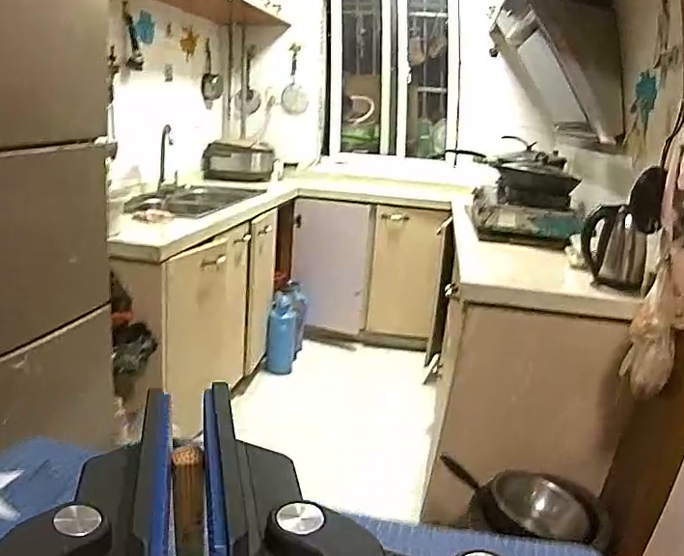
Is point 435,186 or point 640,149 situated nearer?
point 640,149

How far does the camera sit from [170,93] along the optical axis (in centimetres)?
261.3

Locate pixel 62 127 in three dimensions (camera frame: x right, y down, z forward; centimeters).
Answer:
(-49.2, -27.1, 95.4)

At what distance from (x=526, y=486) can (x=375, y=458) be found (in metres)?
0.743

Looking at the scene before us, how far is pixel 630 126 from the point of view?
5.750 ft

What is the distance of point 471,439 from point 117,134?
5.638ft

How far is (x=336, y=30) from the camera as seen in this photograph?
10.625ft

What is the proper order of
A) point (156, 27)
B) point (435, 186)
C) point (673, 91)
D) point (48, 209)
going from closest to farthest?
point (48, 209) < point (673, 91) < point (156, 27) < point (435, 186)

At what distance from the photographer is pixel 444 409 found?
5.093 ft

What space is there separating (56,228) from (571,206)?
1.760 meters

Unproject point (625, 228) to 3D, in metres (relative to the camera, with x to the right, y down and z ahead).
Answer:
(0.770, -0.117, 1.459)

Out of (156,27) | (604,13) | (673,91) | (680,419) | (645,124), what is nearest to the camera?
(680,419)

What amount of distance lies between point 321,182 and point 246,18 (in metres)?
0.942

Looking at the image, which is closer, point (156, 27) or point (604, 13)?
point (604, 13)

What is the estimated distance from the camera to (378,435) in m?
2.244

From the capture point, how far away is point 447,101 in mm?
3283

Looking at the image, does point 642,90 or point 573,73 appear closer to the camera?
point 642,90

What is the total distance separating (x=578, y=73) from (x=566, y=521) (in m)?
1.340

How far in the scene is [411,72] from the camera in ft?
10.731

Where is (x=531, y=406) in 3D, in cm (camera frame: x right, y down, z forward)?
(50.9, 33.2, 148.8)

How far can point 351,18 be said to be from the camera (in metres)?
3.210

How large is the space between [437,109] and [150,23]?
169.1 cm

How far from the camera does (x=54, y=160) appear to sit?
3.107 feet
